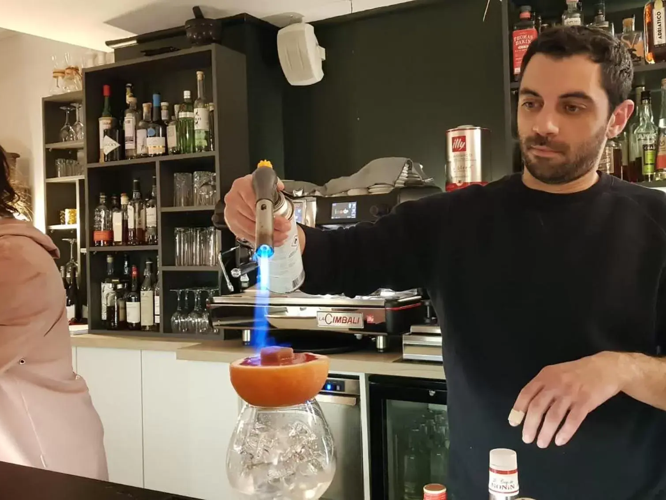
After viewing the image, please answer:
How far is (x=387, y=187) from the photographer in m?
2.22

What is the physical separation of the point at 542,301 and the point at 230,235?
1742 mm

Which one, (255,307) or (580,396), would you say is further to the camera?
(255,307)

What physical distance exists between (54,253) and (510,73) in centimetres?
147

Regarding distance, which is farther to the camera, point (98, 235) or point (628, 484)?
point (98, 235)

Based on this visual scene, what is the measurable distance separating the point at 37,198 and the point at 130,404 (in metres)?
1.68

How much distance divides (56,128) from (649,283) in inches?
121

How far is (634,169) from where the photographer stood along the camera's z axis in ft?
6.52

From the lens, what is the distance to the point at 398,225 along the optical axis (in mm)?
1235

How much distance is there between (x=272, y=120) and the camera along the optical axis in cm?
289

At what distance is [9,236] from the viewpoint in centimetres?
124

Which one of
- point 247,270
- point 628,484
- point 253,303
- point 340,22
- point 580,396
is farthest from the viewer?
point 340,22

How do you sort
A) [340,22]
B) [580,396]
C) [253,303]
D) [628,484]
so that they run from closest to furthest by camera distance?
[580,396] < [628,484] < [253,303] < [340,22]

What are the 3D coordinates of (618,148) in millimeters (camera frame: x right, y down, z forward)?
(917, -325, 1996)

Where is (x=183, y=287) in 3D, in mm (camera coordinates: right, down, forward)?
(-647, 163, 2811)

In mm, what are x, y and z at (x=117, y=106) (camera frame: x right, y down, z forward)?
(-988, -660, 3009)

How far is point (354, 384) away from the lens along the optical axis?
6.61 ft

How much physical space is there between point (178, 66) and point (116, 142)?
428mm

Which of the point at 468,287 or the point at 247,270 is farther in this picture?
the point at 247,270

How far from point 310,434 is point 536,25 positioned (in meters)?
1.87

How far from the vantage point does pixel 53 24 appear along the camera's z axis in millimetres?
2946

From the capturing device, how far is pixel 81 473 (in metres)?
1.27

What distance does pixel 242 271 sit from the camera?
2.02 meters
